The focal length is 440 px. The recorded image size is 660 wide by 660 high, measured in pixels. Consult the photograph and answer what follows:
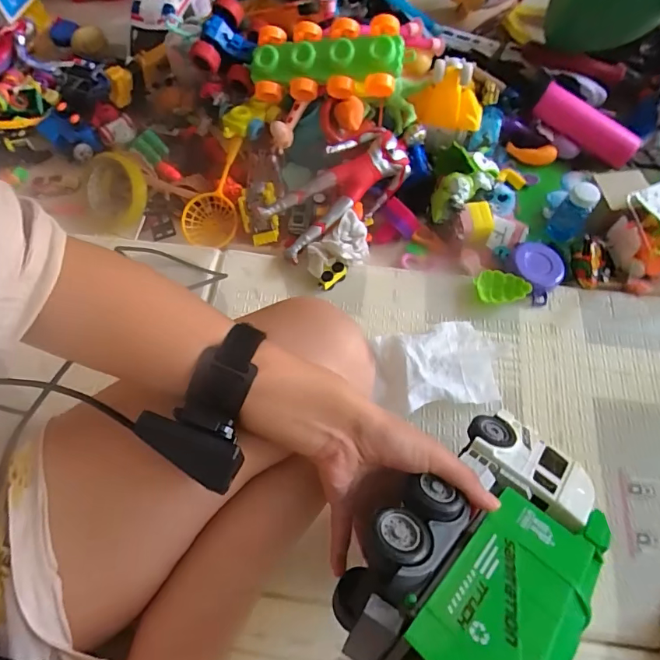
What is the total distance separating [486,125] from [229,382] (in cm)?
54.6

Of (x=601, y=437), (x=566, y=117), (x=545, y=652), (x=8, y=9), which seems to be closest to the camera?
(x=545, y=652)

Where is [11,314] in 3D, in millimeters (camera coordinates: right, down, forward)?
(-176, -8, 242)

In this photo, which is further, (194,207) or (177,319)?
(194,207)

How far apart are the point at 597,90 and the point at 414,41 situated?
317 millimetres

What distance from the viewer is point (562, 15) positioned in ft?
2.046

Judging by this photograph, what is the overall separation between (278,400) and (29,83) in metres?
0.748

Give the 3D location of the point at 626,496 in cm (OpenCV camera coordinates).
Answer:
(30.1, 16.8, 44.4)

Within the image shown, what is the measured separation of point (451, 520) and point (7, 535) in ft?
1.001

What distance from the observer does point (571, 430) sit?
18.52 inches

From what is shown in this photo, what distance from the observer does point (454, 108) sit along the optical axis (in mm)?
574

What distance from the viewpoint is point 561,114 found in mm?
640

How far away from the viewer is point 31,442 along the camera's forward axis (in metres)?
0.345

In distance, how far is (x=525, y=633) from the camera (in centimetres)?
24.2

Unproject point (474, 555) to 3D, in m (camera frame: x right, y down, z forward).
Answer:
(0.090, 0.141, 0.274)

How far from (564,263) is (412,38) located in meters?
0.349

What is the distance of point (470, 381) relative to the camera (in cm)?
48.5

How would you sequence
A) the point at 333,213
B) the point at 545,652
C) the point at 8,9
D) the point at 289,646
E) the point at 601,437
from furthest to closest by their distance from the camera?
1. the point at 8,9
2. the point at 333,213
3. the point at 601,437
4. the point at 289,646
5. the point at 545,652

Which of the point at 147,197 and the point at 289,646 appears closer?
the point at 289,646

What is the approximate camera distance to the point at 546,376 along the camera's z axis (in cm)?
50.1

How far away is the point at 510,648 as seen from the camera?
0.768ft

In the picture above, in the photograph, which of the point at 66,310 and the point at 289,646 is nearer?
the point at 66,310

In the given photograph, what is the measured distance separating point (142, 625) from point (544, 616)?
11.39 inches
